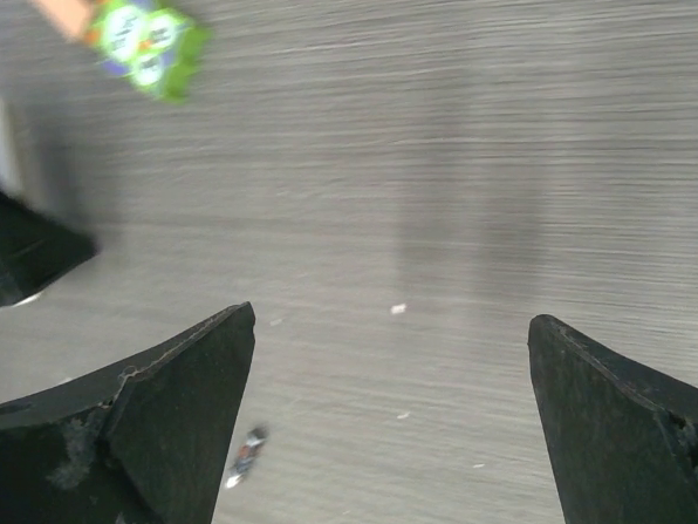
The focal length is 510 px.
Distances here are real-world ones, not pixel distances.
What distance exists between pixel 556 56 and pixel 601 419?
19.7 centimetres

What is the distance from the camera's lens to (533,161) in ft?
0.795

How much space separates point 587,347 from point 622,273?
0.480 feet

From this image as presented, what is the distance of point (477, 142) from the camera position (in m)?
0.253

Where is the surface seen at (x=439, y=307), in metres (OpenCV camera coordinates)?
(0.050, 0.025, 0.272)

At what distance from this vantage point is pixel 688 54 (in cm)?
20.9

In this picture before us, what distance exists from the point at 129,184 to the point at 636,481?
348 millimetres

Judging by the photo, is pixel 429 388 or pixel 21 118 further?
pixel 21 118

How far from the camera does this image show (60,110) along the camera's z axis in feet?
1.226

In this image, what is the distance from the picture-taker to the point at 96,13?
1.079 ft

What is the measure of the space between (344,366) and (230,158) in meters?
0.144

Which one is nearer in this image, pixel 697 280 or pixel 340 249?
pixel 697 280

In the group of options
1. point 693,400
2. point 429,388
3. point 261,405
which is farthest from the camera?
point 261,405

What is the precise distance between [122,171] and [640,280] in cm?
32.4

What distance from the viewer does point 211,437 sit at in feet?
0.401

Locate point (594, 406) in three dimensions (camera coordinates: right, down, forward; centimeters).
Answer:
(4.9, 2.9, 9.5)

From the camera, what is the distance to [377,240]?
283 millimetres

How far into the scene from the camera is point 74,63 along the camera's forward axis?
0.363m

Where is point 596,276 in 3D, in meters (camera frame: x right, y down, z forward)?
(0.121, 0.007, 0.236)

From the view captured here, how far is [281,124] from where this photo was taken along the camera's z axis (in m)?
0.300

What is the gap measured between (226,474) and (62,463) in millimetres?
305

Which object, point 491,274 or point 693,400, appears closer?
point 693,400

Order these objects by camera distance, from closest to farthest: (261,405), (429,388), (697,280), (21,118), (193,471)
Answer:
(193,471) → (697,280) → (429,388) → (261,405) → (21,118)
